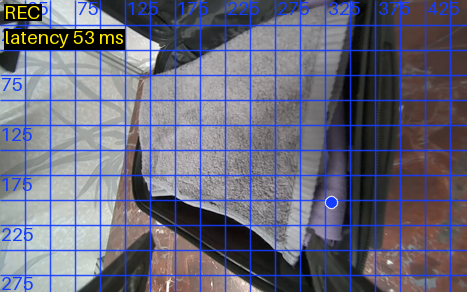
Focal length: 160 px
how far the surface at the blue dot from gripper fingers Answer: 10.0 centimetres away.
